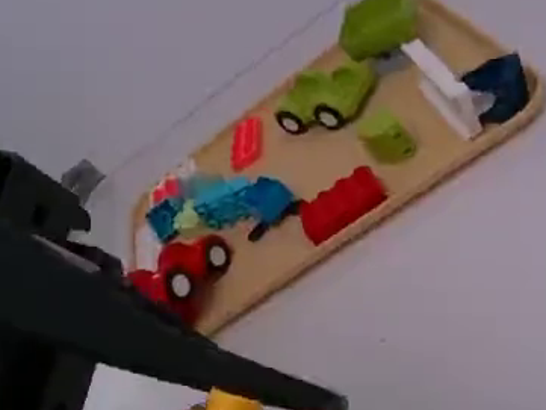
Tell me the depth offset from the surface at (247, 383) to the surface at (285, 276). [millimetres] 332 millimetres.
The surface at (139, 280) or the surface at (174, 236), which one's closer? The surface at (139, 280).
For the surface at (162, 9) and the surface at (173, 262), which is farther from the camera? The surface at (162, 9).
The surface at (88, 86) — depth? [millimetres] 755 millimetres.
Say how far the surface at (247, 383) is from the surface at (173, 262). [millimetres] 370 millimetres.
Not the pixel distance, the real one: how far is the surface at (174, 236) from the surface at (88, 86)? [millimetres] 286 millimetres.
